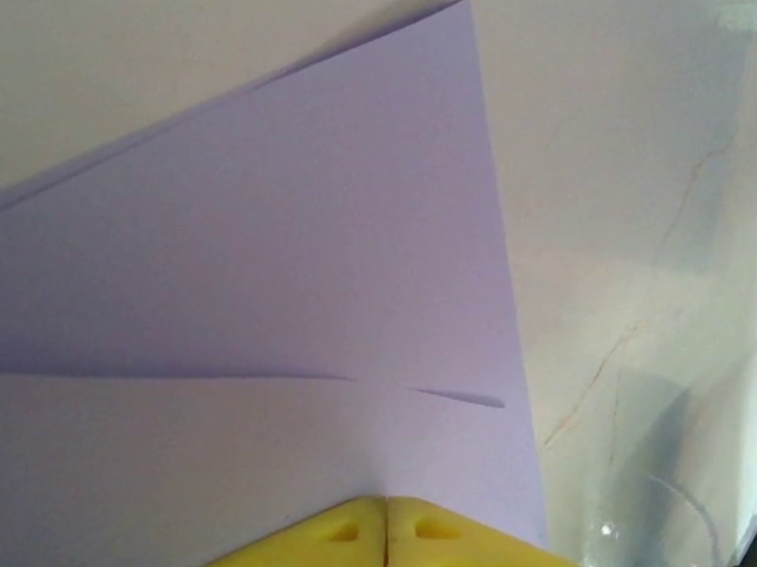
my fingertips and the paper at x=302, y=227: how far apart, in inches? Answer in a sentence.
Distance from the claw tips to the paper at x=302, y=227 is estimated at 1.9 in.
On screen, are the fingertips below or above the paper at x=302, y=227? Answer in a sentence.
The fingertips appear below the paper at x=302, y=227 in the camera image.
